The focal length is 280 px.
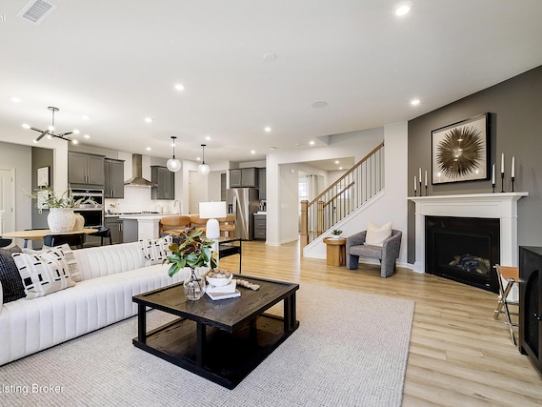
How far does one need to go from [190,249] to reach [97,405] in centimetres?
104

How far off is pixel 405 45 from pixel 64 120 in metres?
5.28

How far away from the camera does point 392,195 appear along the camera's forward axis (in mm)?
5319

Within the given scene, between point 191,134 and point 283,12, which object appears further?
point 191,134

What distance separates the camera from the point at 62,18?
2.10 metres

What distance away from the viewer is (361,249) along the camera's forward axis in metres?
4.79

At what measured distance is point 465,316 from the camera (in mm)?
2900

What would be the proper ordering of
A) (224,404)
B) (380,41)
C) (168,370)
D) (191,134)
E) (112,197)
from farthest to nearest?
(112,197) > (191,134) > (380,41) > (168,370) > (224,404)

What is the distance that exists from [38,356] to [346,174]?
5256 millimetres

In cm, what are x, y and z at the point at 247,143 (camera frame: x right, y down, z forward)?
(-59, -146, 666)

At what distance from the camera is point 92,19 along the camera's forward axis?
2.13 meters

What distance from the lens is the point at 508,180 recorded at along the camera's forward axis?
3574 millimetres

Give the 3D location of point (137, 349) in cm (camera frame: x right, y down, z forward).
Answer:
(-105, 114, 212)

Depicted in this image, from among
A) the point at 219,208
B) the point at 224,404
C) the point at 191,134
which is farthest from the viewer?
the point at 191,134

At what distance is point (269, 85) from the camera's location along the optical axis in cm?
344

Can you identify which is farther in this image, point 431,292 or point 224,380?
point 431,292

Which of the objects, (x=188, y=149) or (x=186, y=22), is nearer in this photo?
(x=186, y=22)

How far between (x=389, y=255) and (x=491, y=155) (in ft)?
6.36

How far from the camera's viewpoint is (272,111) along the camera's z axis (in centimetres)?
440

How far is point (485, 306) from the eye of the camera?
3.20m

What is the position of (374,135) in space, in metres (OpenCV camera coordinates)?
(2.36, -1.54, 6.37)

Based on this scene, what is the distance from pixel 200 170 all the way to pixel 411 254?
4.87 meters

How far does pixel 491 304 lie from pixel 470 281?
77 cm
